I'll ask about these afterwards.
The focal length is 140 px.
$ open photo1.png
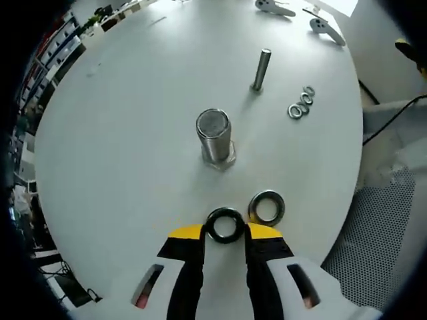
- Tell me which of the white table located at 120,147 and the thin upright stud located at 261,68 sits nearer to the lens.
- The thin upright stud
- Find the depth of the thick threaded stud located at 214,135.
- 7.8 centimetres
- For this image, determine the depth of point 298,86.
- 15.7 centimetres
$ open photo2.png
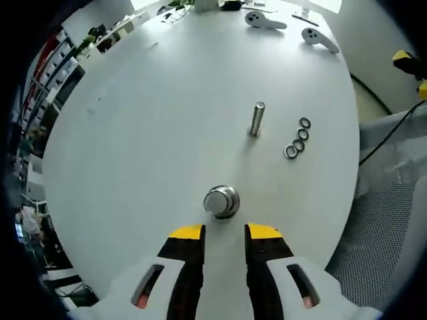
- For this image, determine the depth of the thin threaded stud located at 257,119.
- 13.7 centimetres
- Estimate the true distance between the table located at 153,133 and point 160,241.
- 15.5 centimetres
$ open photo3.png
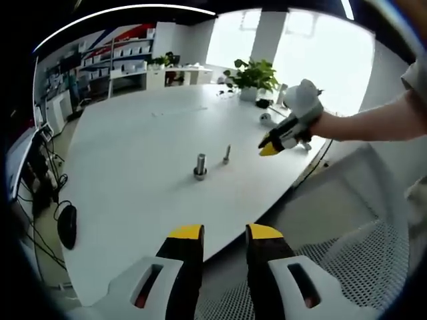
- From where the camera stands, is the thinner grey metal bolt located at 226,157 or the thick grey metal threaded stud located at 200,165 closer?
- The thick grey metal threaded stud
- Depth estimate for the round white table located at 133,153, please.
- 37.8 centimetres
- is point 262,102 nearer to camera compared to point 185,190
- No
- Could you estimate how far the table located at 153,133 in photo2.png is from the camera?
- 19.3 centimetres
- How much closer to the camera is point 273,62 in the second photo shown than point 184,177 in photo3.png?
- 13.3 centimetres
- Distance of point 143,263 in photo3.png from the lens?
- 5.2 centimetres
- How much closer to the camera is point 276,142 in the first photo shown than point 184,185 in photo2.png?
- 2.7 centimetres
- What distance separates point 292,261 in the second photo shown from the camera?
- 5.1 centimetres
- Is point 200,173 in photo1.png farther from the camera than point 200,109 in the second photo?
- No
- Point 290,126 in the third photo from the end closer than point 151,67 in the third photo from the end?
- Yes
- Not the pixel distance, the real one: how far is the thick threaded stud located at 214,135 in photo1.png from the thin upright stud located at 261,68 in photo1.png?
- 9.6 centimetres
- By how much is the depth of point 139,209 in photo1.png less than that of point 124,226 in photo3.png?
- 8.9 centimetres
